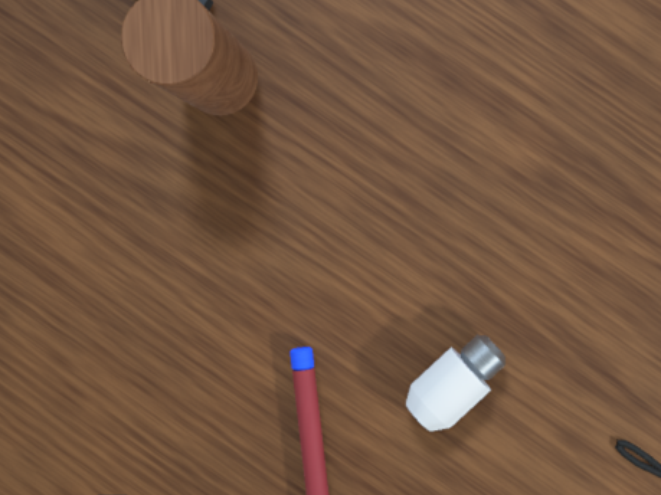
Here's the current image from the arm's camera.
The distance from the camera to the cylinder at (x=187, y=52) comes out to 317 millimeters.
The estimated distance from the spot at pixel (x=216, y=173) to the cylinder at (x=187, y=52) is 83 millimeters.
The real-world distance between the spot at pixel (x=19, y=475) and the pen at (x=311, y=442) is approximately 133 millimeters.
